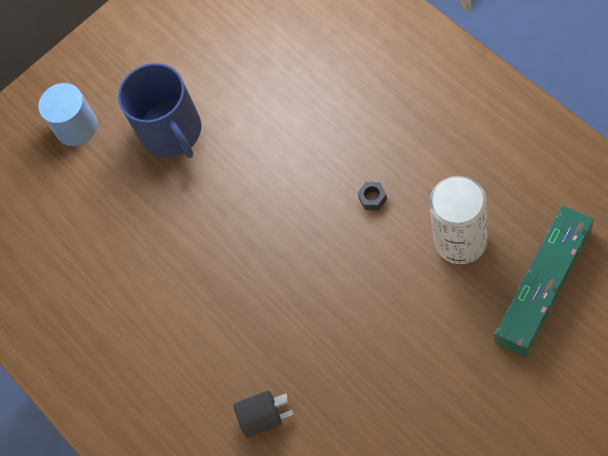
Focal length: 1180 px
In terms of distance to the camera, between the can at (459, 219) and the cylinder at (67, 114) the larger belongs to the cylinder.
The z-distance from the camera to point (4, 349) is 1.51 metres.
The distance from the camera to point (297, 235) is 1.52 metres.
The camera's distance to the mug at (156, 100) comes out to 1.61 metres.
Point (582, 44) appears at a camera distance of 2.50 metres.
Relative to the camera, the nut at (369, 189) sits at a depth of 1.52 metres.
